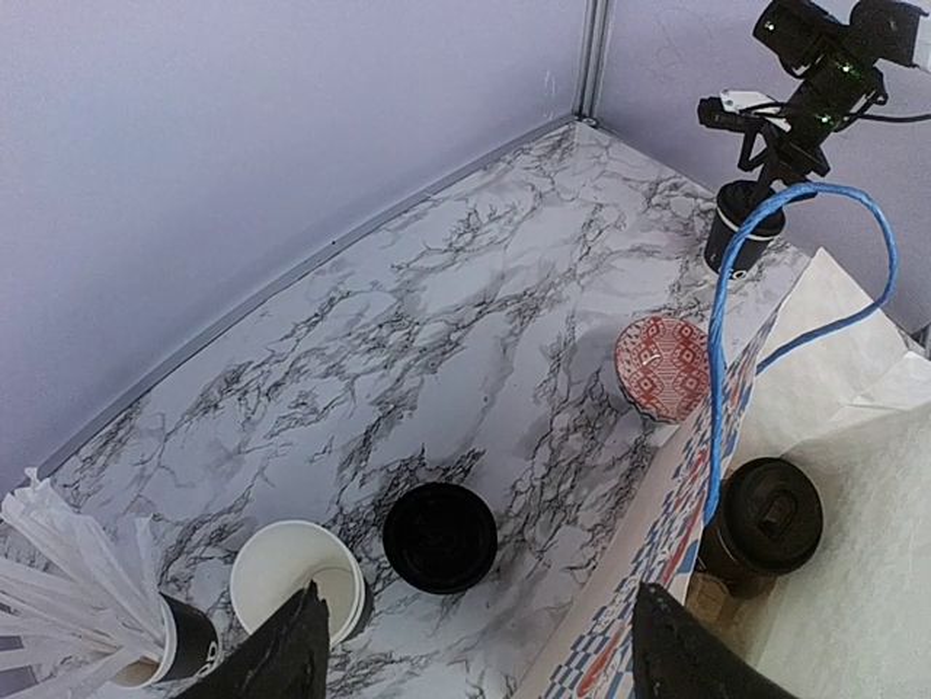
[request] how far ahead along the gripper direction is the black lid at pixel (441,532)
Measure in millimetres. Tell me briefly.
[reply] 229 mm or so.
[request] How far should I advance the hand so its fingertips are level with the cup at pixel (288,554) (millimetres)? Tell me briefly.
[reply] Estimated 171 mm.
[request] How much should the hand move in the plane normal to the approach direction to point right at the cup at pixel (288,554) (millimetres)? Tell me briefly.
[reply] Move the gripper 137 mm left and 175 mm down.
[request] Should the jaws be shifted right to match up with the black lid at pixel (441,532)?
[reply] no
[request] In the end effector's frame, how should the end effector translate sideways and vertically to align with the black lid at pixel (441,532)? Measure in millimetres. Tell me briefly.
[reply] Go 29 mm left and 201 mm down.
